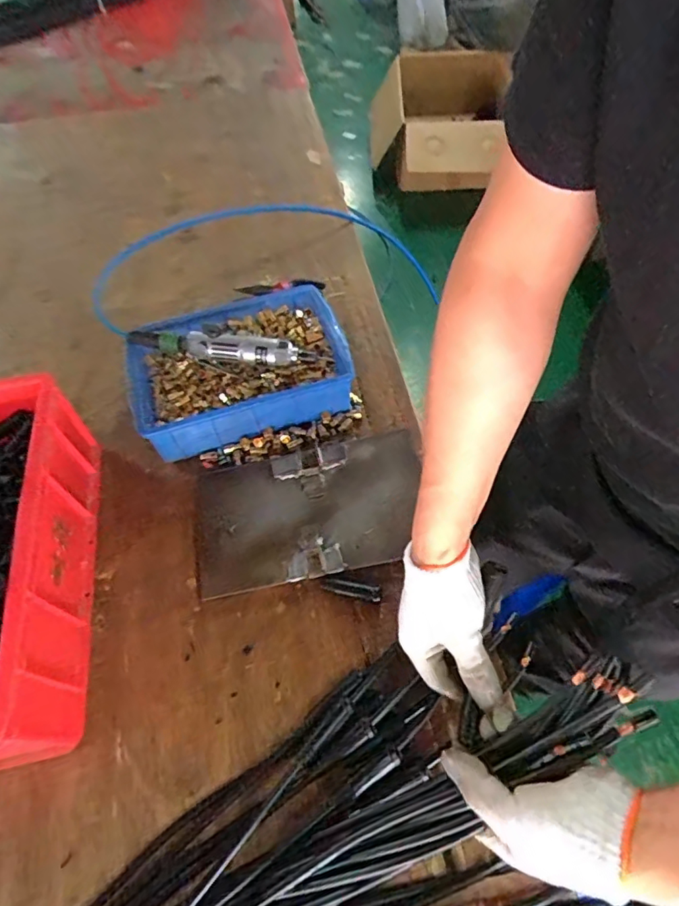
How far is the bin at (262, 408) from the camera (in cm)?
72.0
